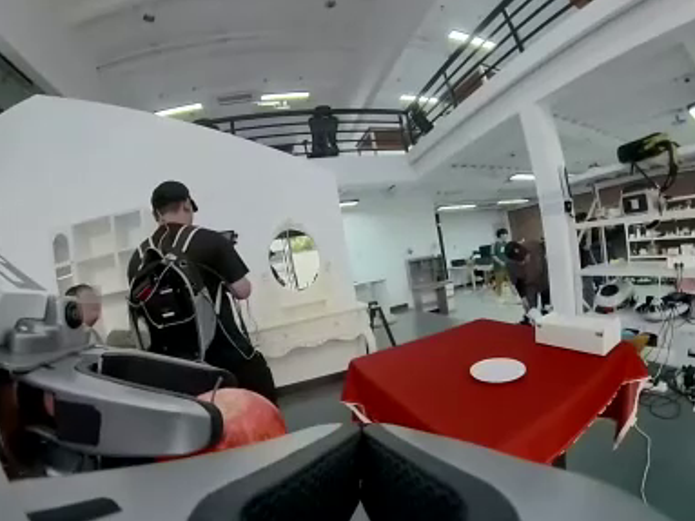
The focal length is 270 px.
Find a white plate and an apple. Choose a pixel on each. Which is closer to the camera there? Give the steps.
White plate: pixel (499, 373), depth ≈ 71.1 cm
Apple: pixel (244, 414), depth ≈ 14.3 cm
Compare the depths: 14.3 < 71.1
Closer: apple
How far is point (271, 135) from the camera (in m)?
3.856
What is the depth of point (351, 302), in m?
2.641
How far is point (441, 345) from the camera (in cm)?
104.4
